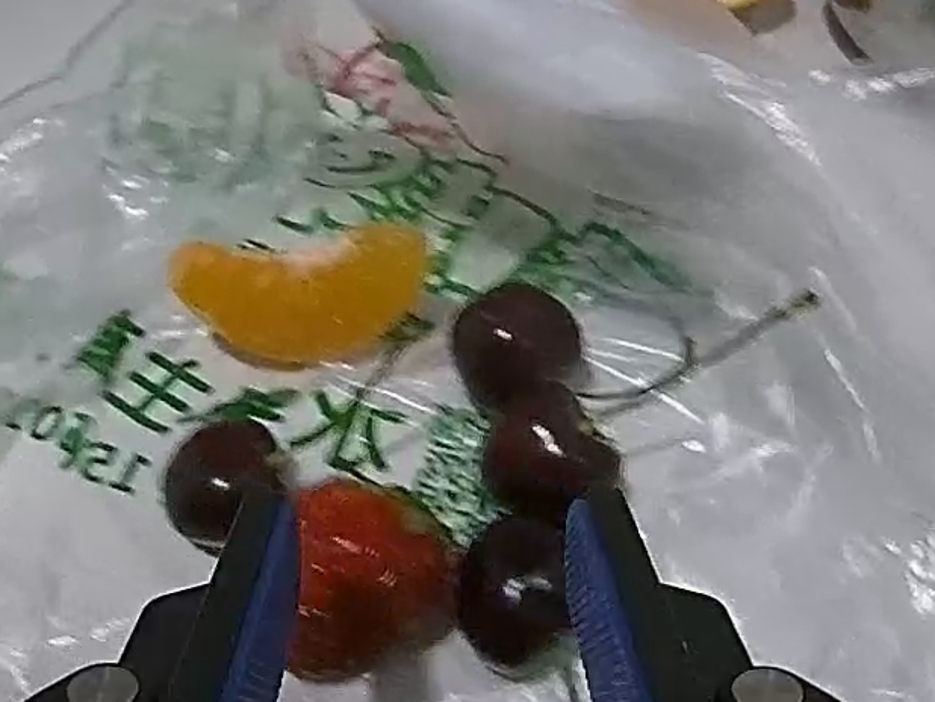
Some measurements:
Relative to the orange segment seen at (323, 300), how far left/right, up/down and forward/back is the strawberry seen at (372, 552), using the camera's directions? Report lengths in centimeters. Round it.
Right: 1 centimetre, then down: 4 centimetres, then back: 5 centimetres.

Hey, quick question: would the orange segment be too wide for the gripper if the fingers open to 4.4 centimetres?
No.

